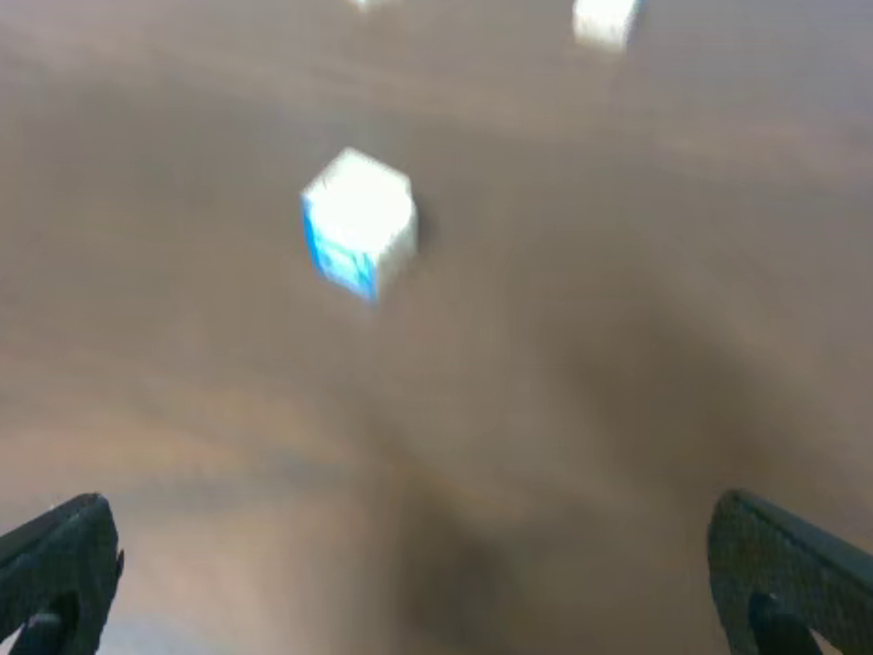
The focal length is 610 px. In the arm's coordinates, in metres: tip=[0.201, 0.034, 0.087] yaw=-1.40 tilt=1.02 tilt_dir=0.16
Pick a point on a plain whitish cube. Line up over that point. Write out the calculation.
Plain whitish cube: at (357, 199)
Where the gripper would land: (397, 629)
Gap right in the image ≈ -0.017 m
Gap up in the image ≈ 0.140 m
Image right, in the arm's axes = (cos(yaw), sin(yaw)) = (cos(-1.40), sin(-1.40)) = (0.170, -0.985)
Image up, in the arm's axes = (-sin(yaw), cos(yaw)) = (0.985, 0.170)
Move = gap right × image right + gap up × image up = -0.017 × (0.170, -0.985) + 0.140 × (0.985, 0.170) = (0.135, 0.041) m
New position = tip + move = (0.201, 0.034) + (0.135, 0.041) = (0.336, 0.075) m
Length of the move = √(0.135² + 0.041²) = 0.141 m
Lined up before the move (within 0.02 m)? 0.141 ≥ 0.02, so no
